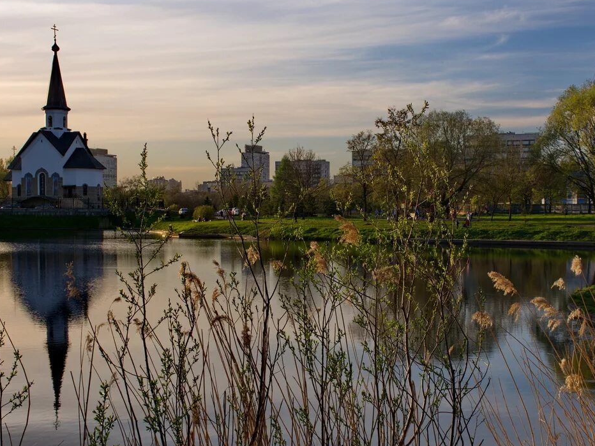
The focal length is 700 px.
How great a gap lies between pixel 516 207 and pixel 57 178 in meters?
51.9

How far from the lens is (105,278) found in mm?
26116

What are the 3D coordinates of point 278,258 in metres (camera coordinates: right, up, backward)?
(-0.89, -1.63, -32.14)

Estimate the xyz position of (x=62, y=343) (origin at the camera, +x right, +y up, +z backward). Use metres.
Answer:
(-4.87, -2.50, -14.69)

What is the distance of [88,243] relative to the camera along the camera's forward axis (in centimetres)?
4666

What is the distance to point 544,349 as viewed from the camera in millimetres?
13439

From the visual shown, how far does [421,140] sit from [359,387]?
477 cm

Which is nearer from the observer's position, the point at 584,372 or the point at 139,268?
the point at 139,268

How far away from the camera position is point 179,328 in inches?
191

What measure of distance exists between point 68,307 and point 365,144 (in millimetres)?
38255

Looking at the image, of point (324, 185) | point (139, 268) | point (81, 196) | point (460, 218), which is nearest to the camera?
point (139, 268)

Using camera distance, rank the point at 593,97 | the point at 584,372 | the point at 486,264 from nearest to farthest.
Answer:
the point at 584,372, the point at 486,264, the point at 593,97

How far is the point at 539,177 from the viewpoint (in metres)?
48.5

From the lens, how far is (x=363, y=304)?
5036mm

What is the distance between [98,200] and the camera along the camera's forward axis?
79.5 meters

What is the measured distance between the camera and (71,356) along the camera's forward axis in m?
13.6

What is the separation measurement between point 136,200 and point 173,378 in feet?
18.5

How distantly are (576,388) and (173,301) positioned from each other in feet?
44.8

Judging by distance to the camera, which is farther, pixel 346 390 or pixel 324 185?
pixel 324 185

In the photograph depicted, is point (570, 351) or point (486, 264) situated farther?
point (486, 264)

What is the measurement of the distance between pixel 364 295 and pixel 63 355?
10.3 m

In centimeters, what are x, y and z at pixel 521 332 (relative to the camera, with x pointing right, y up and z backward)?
(488, -238, -1523)

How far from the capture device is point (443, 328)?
490cm
